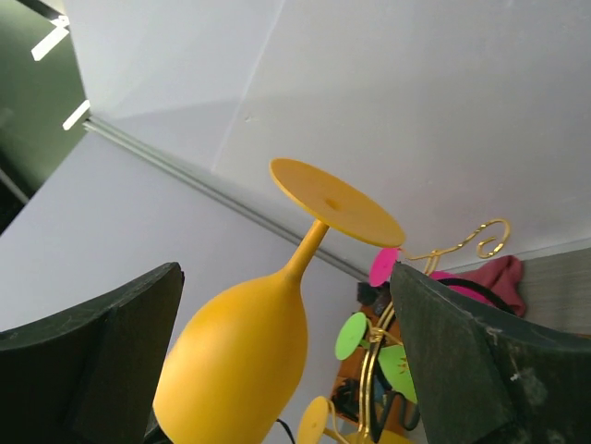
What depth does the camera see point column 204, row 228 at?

0.988 m

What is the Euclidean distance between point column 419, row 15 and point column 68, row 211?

0.870 m

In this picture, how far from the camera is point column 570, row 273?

0.563 m

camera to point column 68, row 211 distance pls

0.888 m

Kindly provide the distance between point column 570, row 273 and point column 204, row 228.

0.799 m

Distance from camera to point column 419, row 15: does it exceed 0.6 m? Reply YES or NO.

NO

